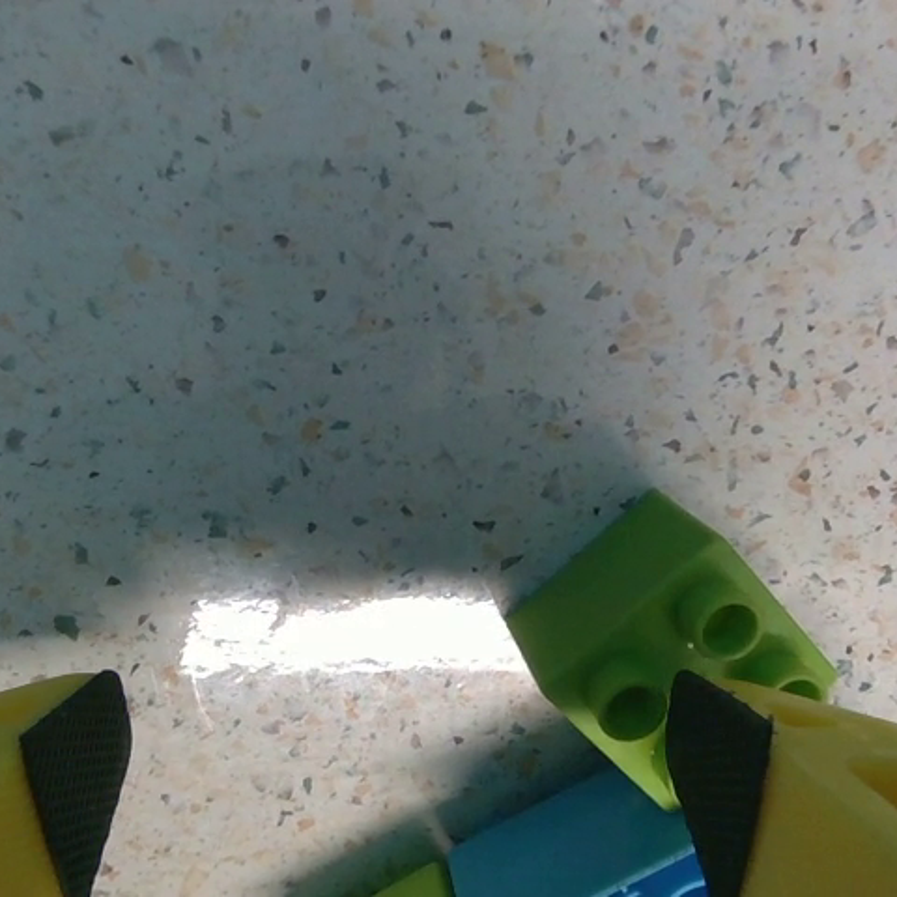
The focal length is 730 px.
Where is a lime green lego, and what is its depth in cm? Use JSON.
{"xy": [660, 626], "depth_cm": 9.6}
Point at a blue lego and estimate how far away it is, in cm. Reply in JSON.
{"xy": [576, 851], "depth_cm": 11.0}
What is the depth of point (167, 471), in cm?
10.2
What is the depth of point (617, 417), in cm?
10.8
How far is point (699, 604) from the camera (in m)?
0.093
